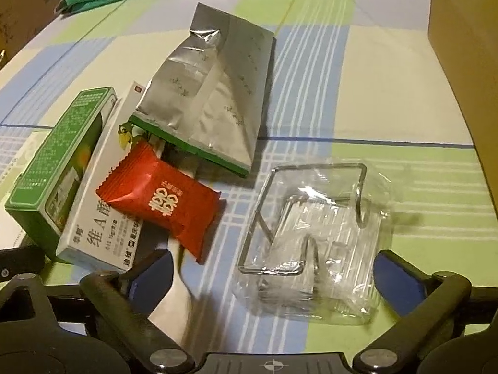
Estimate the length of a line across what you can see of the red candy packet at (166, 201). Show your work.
Physical span ≈ 3.3 cm
Edge pixels: (152, 222), (185, 174)
Span in the image = √((185 - 152)² + (222 - 174)²) = 58 px
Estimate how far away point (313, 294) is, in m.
0.164
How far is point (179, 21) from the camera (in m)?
0.417
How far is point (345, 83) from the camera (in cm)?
29.0
